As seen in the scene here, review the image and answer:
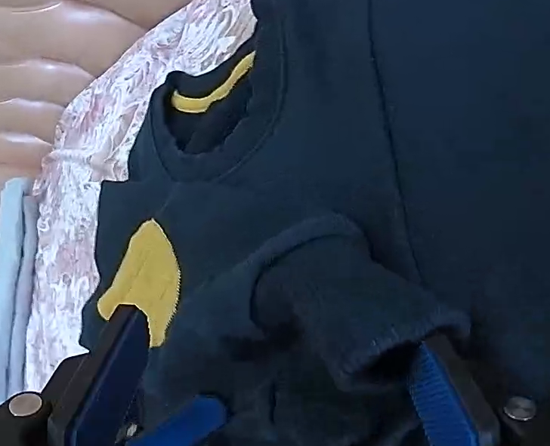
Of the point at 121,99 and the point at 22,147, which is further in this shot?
the point at 22,147

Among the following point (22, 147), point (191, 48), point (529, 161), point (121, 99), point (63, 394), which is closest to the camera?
point (63, 394)

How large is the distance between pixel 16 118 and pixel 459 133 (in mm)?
755

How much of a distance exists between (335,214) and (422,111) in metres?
0.04

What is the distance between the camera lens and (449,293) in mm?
121

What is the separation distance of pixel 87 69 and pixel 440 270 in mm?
581

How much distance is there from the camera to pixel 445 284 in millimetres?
123

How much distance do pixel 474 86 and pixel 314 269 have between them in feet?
0.23

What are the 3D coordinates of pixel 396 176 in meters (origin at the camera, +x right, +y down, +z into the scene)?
(0.037, -0.014, 0.137)

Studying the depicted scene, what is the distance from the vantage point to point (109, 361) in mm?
93

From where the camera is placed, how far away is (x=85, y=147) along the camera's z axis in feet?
1.60

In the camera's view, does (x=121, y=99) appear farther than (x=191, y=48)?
Yes

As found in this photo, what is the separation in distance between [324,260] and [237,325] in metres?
0.04

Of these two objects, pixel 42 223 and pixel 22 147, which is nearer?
pixel 42 223

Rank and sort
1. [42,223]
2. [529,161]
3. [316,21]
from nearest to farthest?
[529,161]
[316,21]
[42,223]

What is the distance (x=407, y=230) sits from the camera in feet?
0.44

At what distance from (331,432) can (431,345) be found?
44 mm

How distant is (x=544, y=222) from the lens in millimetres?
104

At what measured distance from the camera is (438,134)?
127 millimetres

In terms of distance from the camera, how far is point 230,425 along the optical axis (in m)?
0.17

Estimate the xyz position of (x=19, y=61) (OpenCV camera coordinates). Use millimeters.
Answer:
(-352, -215, 540)

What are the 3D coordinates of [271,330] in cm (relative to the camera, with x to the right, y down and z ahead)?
(-0.1, 3.5, 14.9)

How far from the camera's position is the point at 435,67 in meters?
0.13
